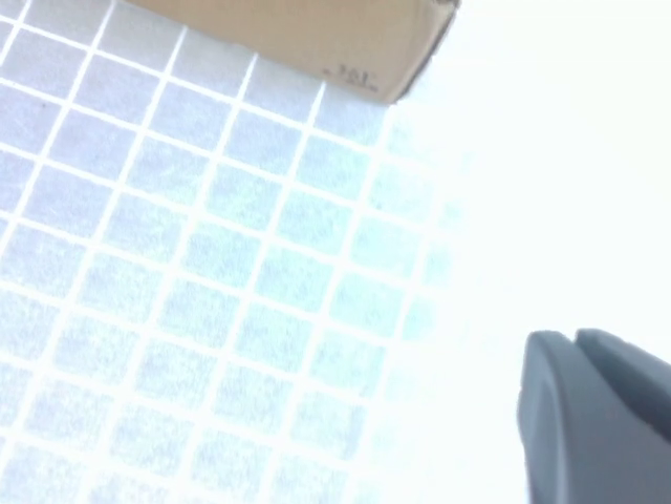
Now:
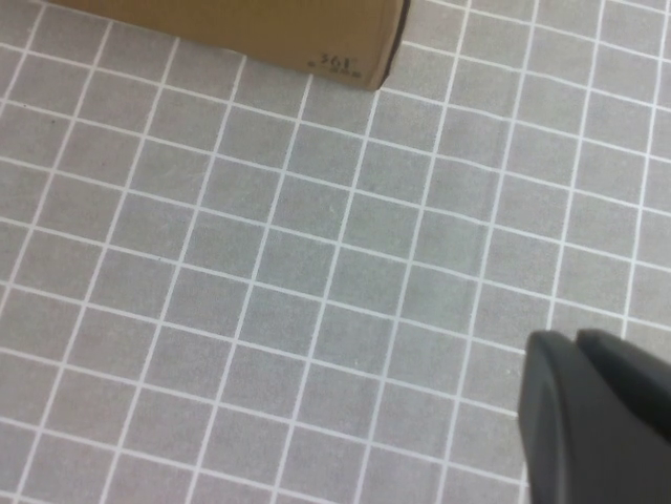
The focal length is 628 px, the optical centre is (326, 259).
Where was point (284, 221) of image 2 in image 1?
[285, 233]
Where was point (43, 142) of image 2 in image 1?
[33, 126]
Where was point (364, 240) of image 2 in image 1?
[365, 260]
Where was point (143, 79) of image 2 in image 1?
[145, 68]
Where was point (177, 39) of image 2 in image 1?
[185, 27]
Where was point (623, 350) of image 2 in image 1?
on the gripper
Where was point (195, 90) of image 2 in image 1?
[200, 85]
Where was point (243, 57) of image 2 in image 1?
[255, 54]
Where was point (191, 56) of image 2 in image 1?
[199, 47]
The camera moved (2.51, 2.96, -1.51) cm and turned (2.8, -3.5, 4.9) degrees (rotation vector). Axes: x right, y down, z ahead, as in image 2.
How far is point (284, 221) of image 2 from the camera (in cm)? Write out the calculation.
Same point in image 1: (285, 233)
Lens distortion: small
With the camera's turn undone = (285, 233) rotated by (-2.8, 3.5, -4.9) degrees = (323, 266)
Parallax in y = 266 - 221 = 45 px
Pixels from centre = 266 - 259 = 7 px
Depth = (focal length * move down - pixels from centre * move ahead) / parallax = (628 * 2.96 - 7 * (-1.51)) / 45 = (1858.88 - (-10.57)) / 45 = 1869.45 / 45 = 41.5 cm
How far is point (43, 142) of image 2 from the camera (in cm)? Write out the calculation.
Same point in image 1: (33, 126)
Lens distortion: small
With the camera's turn undone = (33, 126) rotated by (-2.8, 3.5, -4.9) degrees = (72, 184)
Parallax in y = 184 - 142 = 42 px
Pixels from centre = 184 - 259 = -75 px
Depth = (focal length * move down - pixels from centre * move ahead) / parallax = (628 * 2.96 - (-75) * (-1.51)) / 42 = (1858.88 - 113.25) / 42 = 1745.63 / 42 = 41.6 cm
